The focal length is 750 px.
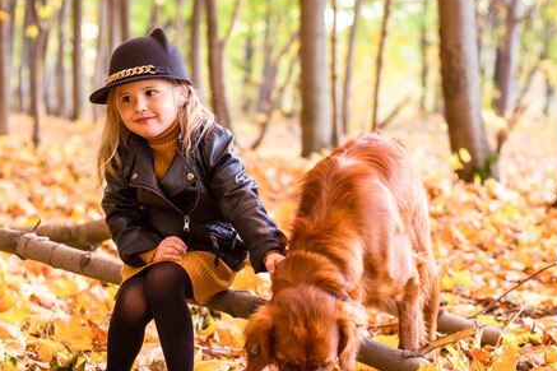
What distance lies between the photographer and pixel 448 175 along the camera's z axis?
8460 millimetres

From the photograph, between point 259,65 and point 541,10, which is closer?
point 541,10

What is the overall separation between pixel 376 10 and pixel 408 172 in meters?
27.0

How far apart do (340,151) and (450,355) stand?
1224 millimetres

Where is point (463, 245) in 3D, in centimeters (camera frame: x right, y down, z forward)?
(167, 54, 680)

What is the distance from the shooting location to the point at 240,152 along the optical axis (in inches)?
533

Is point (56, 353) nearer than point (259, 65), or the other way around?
point (56, 353)

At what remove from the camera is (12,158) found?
36.5ft

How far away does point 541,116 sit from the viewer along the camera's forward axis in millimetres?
27566

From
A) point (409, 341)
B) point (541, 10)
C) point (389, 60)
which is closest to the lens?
point (409, 341)

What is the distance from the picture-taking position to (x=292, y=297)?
2879mm

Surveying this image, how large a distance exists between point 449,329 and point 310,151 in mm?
7613

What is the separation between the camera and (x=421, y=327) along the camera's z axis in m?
3.89

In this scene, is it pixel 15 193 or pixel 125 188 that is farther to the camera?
pixel 15 193

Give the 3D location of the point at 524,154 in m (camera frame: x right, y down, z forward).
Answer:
(6.46, -0.80, 19.85)

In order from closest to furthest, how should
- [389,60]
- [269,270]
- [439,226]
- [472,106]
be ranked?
[269,270] < [439,226] < [472,106] < [389,60]

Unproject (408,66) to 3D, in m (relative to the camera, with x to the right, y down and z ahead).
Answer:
(8.17, -7.45, 47.53)

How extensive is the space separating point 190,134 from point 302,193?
61 centimetres

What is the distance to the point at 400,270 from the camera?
144 inches

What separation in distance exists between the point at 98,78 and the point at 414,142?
10073mm

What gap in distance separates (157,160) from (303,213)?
2.62ft

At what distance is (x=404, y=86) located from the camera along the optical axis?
55065 millimetres

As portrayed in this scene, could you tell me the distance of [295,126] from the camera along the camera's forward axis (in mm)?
31287
